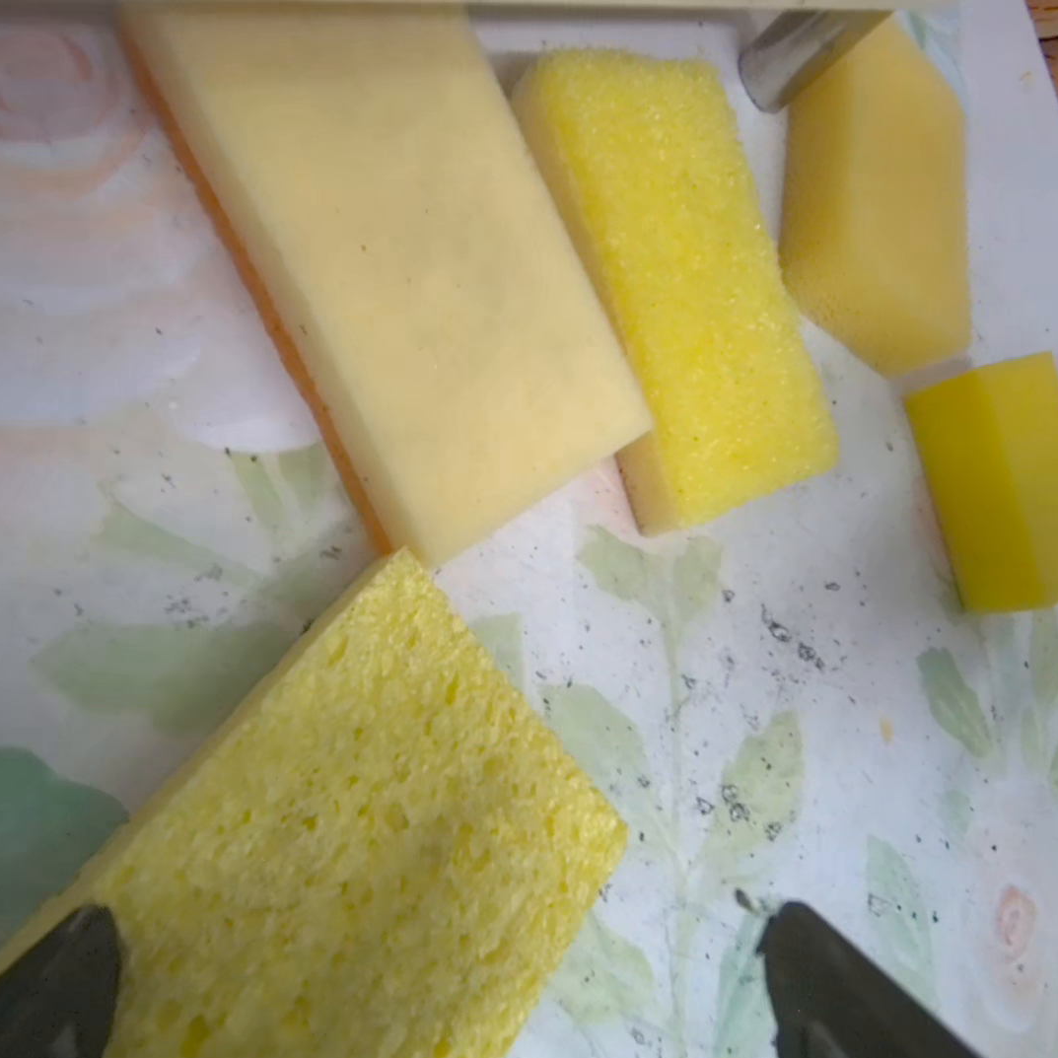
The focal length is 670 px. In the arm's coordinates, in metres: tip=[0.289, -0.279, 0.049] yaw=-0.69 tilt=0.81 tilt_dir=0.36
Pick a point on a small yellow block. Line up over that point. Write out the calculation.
Small yellow block: at (1007, 481)
Spot straight below the gripper: (380, 917)
Gap right in the image ≈ 0.240 m
Gap up in the image ≈ 0.110 m
Image right, in the arm's axes = (cos(yaw), sin(yaw)) = (cos(-0.69), sin(-0.69)) = (0.771, -0.637)
Image up, in the arm's axes = (-sin(yaw), cos(yaw)) = (0.637, 0.771)
Move = gap right × image right + gap up × image up = 0.240 × (0.771, -0.637) + 0.110 × (0.637, 0.771) = (0.255, -0.068) m
Target = tip + move = (0.289, -0.279) + (0.255, -0.068) = (0.544, -0.347) m
Length of the move = √(0.255² + (-0.068)²) = 0.264 m
Lined up to begin with (within 0.02 m)? 0.264 ≥ 0.02, so no
